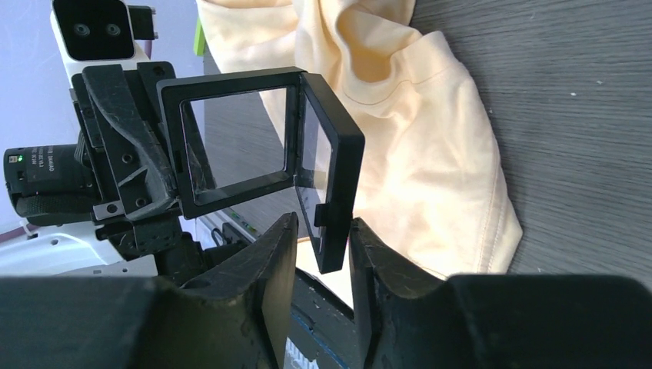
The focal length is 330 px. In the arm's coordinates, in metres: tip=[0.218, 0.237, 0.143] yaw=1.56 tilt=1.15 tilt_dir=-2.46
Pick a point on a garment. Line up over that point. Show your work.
Garment: at (433, 204)
Going straight down, the gripper lands at: (465, 202)
Error right in the picture ≈ -0.030 m
Error up in the picture ≈ -0.005 m
Picture right, in the arm's axes = (cos(yaw), sin(yaw)) = (cos(1.56), sin(1.56)) = (0.011, 1.000)
Picture up, in the arm's axes = (-sin(yaw), cos(yaw)) = (-1.000, 0.011)
Move = error right × picture right + error up × picture up = -0.030 × (0.011, 1.000) + (-0.005) × (-1.000, 0.011) = (0.005, -0.030) m
Target = tip + move = (0.218, 0.237) + (0.005, -0.030) = (0.223, 0.207) m
Length of the move = √(0.005² + (-0.030)²) = 0.030 m
Already lined up (within 0.02 m)? 0.030 ≥ 0.02, so no
